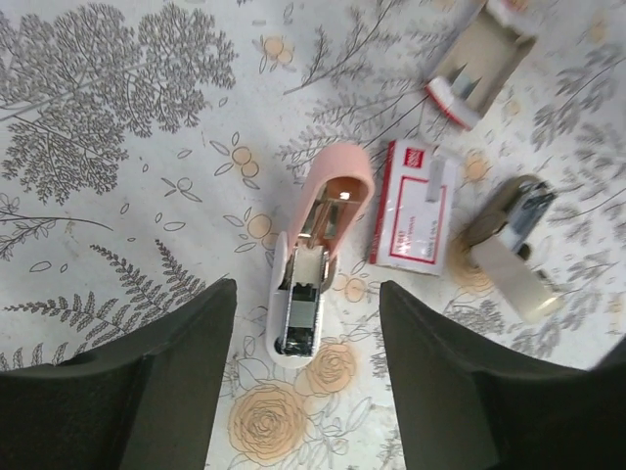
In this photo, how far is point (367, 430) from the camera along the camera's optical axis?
0.20m

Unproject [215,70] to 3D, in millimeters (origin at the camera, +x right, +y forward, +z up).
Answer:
(-50, 190, 86)

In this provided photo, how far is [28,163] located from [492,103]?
240 mm

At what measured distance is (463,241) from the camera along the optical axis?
0.727 ft

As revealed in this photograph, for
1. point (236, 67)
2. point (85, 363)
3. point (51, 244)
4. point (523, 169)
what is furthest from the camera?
point (523, 169)

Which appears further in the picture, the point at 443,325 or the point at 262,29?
the point at 262,29

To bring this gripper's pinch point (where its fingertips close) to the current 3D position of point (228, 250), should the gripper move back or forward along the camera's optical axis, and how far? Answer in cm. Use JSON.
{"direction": "forward", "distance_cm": 3.9}

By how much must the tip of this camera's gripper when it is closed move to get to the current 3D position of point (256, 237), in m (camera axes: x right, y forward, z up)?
(-0.026, 0.043, 0.020)

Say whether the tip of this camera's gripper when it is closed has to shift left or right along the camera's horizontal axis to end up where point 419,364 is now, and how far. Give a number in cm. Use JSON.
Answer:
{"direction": "right", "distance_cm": 3.0}

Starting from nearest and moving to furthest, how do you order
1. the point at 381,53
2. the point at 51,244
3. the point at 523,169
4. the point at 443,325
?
the point at 443,325, the point at 51,244, the point at 381,53, the point at 523,169

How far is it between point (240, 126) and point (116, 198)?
0.07 meters

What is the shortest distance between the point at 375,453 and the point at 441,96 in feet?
0.65

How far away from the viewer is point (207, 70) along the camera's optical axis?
0.19 meters

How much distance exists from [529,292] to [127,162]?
0.610ft

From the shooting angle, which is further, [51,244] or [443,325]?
[51,244]

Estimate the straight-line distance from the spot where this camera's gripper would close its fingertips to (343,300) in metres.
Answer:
0.06

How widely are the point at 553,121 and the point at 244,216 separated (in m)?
0.20

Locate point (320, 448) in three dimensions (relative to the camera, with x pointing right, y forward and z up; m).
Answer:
(0.003, 0.196, -0.108)

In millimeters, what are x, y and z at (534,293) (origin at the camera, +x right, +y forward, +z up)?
(87, 151, -21)

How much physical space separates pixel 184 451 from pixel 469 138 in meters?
0.21

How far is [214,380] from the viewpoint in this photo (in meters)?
0.12

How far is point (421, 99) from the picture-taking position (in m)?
0.22

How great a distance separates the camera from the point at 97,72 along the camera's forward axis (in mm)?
177

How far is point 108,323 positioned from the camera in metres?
0.17

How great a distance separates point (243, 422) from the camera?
18.7 cm

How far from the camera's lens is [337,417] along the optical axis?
0.20 meters

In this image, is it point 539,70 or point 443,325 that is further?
point 539,70
